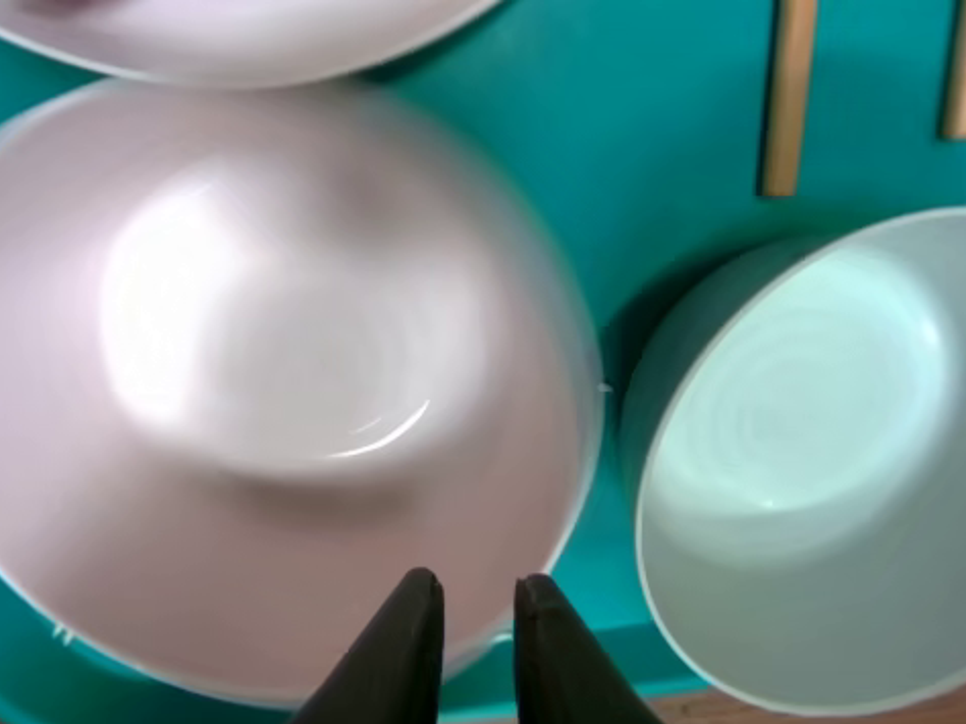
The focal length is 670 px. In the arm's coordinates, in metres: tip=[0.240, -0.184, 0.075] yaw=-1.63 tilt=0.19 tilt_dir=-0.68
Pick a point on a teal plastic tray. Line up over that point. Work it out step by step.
Teal plastic tray: at (604, 90)
Spot straight below the gripper: (445, 423)
Gap right in the picture ≈ 0.037 m
Gap up in the picture ≈ 0.077 m
Picture right, in the arm's axes = (cos(yaw), sin(yaw)) = (cos(-1.63), sin(-1.63)) = (-0.059, -0.998)
Picture up, in the arm's axes = (-sin(yaw), cos(yaw)) = (0.998, -0.059)
Move = gap right × picture right + gap up × picture up = 0.037 × (-0.059, -0.998) + 0.077 × (0.998, -0.059) = (0.075, -0.041) m
Target = tip + move = (0.240, -0.184) + (0.075, -0.041) = (0.315, -0.225) m
Length of the move = √(0.075² + (-0.041)²) = 0.085 m
Already lined up (within 0.02 m)? 0.085 ≥ 0.02, so no
